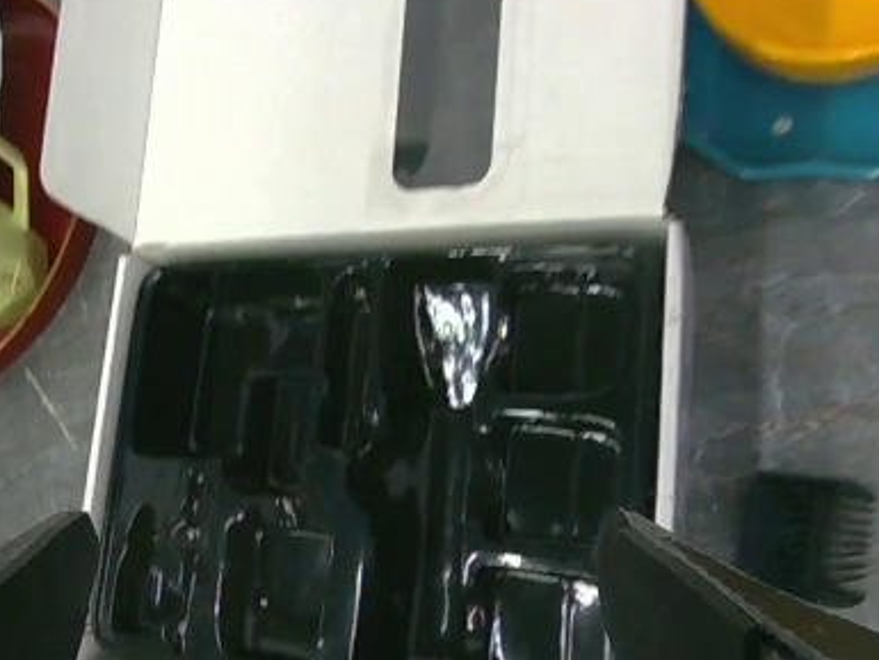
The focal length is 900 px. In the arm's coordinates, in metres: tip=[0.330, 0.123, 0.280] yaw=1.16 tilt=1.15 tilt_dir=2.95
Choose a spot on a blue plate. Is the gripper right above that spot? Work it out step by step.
Blue plate: at (813, 122)
Going straight down, the gripper lands at: (624, 583)
Offset right in the image ~ 0.095 m
Offset up in the image ~ 0.184 m
Image right, in the arm's axes = (cos(yaw), sin(yaw)) = (cos(1.16), sin(1.16)) = (0.399, 0.917)
Image up, in the arm's axes = (-sin(yaw), cos(yaw)) = (-0.917, 0.399)
Move = offset right * image right + offset up * image up = 0.095 * (0.399, 0.917) + 0.184 * (-0.917, 0.399) = (-0.131, 0.161) m
Target = tip + move = (0.330, 0.123) + (-0.131, 0.161) = (0.199, 0.284) m
Distance to move = sqrt((-0.131)**2 + 0.161**2) = 0.208 m
Lined up (within 0.02 m)? 0.208 >= 0.02, so no
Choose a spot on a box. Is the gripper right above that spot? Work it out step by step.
Box: at (396, 473)
Going straight down, the gripper lands at: (624, 583)
Offset right in the image ~ -0.084 m
Offset up in the image ~ 0.047 m
Image right, in the arm's axes = (cos(yaw), sin(yaw)) = (cos(1.16), sin(1.16)) = (0.399, 0.917)
Image up, in the arm's axes = (-sin(yaw), cos(yaw)) = (-0.917, 0.399)
Move = offset right * image right + offset up * image up = -0.084 * (0.399, 0.917) + 0.047 * (-0.917, 0.399) = (-0.077, -0.058) m
Target = tip + move = (0.330, 0.123) + (-0.077, -0.058) = (0.253, 0.065) m
Distance to move = sqrt((-0.077)**2 + (-0.058)**2) = 0.096 m
Lined up (within 0.02 m)? 0.096 >= 0.02, so no
